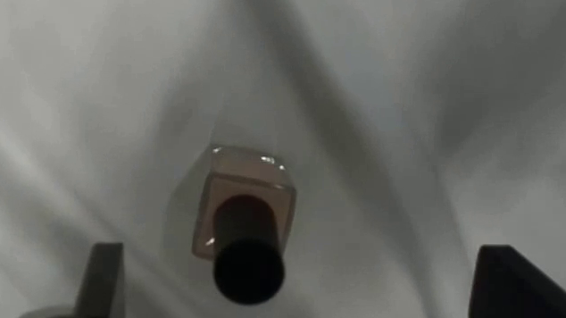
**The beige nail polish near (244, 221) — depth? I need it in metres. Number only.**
0.164

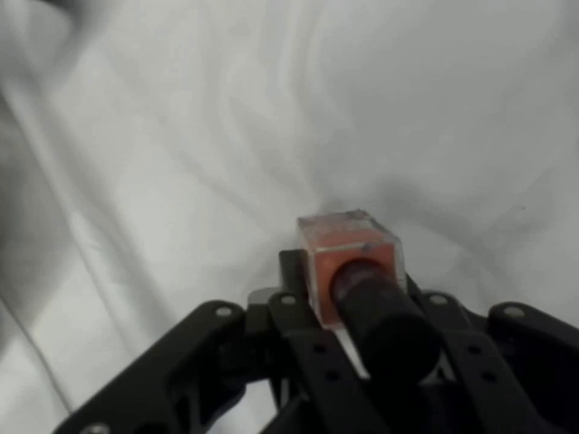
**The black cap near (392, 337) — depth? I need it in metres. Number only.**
0.105

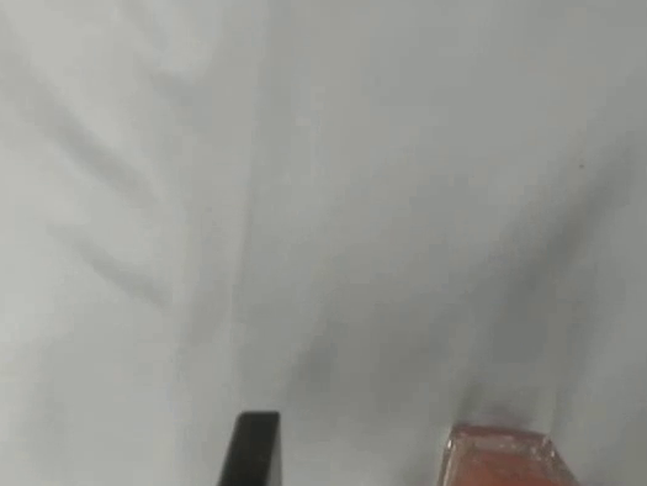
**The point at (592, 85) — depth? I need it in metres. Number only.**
0.215

